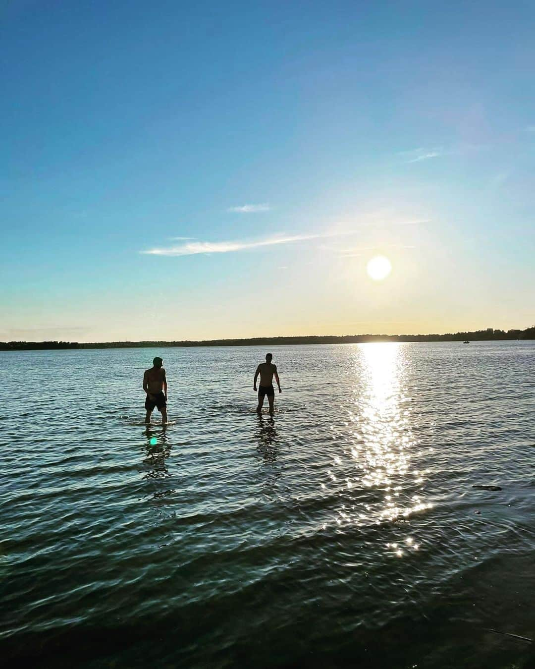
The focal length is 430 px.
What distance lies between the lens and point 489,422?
20203 millimetres

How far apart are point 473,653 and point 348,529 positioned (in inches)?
141

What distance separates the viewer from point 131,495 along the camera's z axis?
10898 millimetres

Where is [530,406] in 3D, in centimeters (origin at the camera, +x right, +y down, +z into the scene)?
(1516, 416, 2486)

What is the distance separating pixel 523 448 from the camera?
1526cm

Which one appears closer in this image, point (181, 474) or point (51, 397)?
point (181, 474)

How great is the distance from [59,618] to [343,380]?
4328 centimetres

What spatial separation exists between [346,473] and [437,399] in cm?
1959

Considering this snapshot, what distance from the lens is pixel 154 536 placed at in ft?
27.5

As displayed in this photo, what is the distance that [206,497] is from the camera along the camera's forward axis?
10.5 metres

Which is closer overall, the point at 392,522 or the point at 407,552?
the point at 407,552

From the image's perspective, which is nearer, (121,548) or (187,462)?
(121,548)

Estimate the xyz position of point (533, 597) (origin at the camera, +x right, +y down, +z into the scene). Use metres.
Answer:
(3.80, 3.76, 6.16)

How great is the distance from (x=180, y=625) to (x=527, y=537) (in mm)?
6526

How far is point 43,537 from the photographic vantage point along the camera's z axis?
845cm

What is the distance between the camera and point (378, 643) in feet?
17.3

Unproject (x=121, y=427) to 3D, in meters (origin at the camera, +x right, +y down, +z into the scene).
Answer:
(-6.88, 4.39, 20.25)

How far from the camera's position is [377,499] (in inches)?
402

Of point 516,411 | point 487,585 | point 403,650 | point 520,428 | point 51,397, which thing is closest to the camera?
point 403,650

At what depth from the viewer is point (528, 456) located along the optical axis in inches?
555

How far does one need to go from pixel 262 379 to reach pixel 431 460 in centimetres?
1097

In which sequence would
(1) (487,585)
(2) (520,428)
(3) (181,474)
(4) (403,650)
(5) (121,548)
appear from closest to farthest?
(4) (403,650)
(1) (487,585)
(5) (121,548)
(3) (181,474)
(2) (520,428)

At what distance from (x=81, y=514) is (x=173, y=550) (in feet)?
10.1
